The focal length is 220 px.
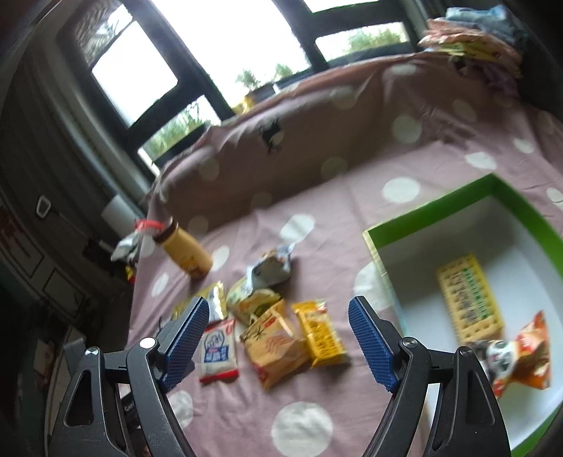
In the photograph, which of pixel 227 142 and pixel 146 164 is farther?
pixel 146 164

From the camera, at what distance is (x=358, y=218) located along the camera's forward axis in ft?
1.088

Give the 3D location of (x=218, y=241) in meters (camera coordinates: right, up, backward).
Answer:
(-0.147, -0.003, -0.507)

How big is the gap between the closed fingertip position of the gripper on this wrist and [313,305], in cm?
13.7

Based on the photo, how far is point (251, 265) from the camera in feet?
1.259

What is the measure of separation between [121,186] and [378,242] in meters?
1.400

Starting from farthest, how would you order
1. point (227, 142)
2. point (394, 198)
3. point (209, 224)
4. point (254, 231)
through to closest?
point (209, 224) > point (227, 142) > point (254, 231) > point (394, 198)

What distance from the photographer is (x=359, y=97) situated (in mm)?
404

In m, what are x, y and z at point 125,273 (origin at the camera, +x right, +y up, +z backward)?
(-0.975, -0.210, -1.108)

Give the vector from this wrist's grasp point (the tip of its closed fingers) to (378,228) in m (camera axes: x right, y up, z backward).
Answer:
(0.102, 0.049, -0.082)

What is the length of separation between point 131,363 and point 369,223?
0.326 metres

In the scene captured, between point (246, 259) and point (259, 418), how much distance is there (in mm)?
277

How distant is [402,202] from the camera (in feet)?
0.988

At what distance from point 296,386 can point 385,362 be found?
0.575 ft

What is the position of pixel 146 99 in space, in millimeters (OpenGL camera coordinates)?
(-783, 829, -897)

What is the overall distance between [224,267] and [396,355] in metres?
0.392

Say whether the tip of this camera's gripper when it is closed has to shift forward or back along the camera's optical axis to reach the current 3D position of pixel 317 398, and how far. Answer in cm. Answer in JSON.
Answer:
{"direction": "forward", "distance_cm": 4.9}

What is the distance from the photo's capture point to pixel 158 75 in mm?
813

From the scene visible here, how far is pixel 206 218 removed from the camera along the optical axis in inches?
22.99

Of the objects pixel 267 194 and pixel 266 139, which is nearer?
pixel 266 139

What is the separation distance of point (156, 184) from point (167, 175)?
8.7cm

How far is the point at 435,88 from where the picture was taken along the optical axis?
12.42 inches

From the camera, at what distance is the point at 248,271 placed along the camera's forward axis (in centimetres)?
34.1

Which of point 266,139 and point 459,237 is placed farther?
point 266,139

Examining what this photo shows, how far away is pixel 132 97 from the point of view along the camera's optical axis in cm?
87.0

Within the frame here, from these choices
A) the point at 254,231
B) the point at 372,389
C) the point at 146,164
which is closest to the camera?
the point at 372,389

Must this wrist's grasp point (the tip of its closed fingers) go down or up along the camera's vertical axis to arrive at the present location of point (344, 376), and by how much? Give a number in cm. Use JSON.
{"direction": "down", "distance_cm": 10.3}
